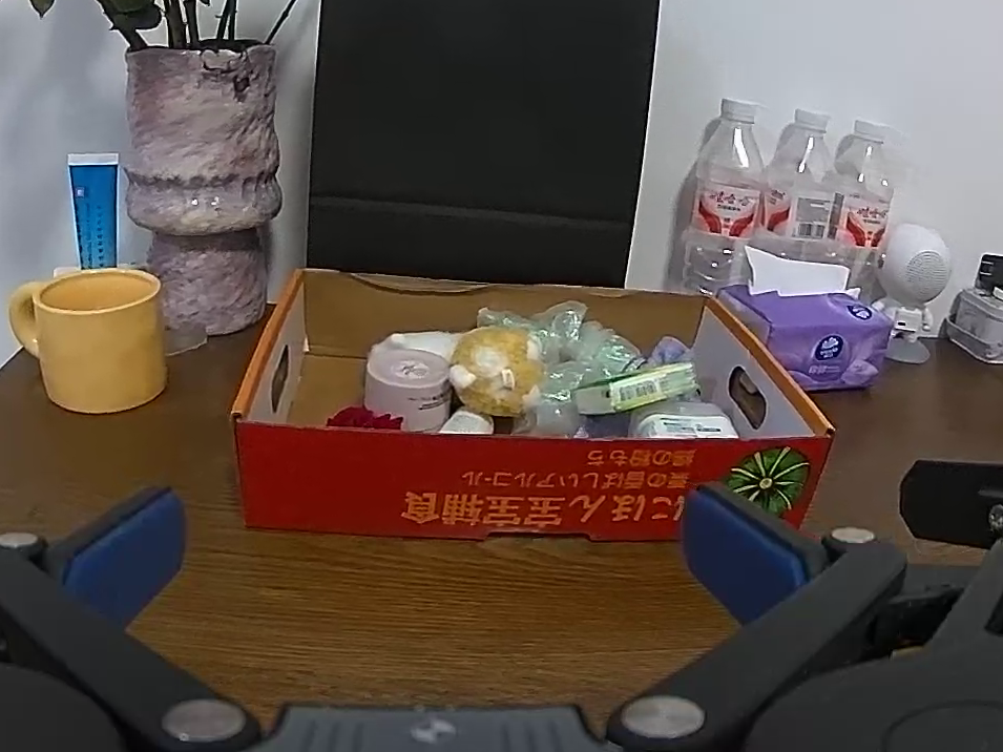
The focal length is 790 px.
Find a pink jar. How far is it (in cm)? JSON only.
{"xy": [410, 384], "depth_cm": 47.8}
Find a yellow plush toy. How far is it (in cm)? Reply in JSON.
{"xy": [497, 369], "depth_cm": 47.1}
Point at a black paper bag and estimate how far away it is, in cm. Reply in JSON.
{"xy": [486, 109], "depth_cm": 57.5}
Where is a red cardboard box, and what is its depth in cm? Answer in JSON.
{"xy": [534, 487], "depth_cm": 39.9}
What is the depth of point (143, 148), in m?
0.58
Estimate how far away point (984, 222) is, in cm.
72.6
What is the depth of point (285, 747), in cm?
5.4
